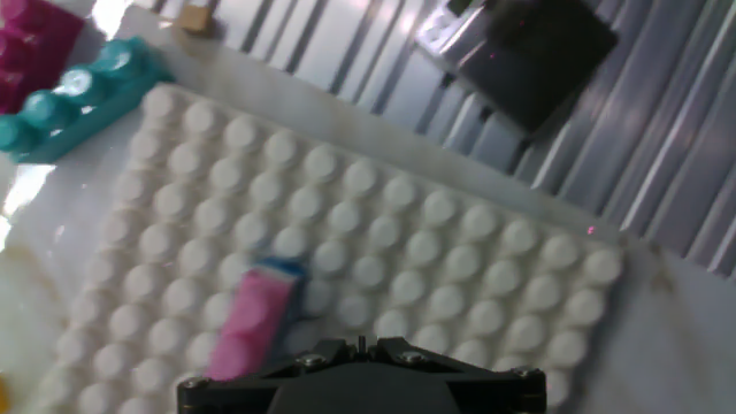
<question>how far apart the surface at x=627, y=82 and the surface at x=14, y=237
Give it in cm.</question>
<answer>Somewhere around 51.4 cm.</answer>
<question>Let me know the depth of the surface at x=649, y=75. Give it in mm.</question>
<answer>I'd estimate 418 mm.</answer>
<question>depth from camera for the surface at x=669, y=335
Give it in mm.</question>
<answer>421 mm, roughly.</answer>
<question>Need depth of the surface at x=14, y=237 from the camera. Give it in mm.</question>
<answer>About 428 mm from the camera.</answer>
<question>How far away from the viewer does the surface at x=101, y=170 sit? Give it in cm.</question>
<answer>Somewhere near 42.5 cm.</answer>
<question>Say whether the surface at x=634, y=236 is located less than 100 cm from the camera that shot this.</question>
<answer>yes</answer>
